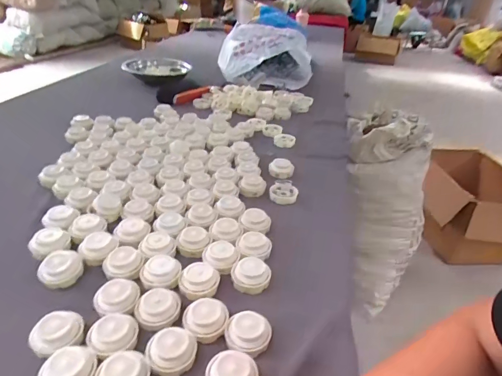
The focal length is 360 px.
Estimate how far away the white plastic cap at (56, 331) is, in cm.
48.0
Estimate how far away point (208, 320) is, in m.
0.49
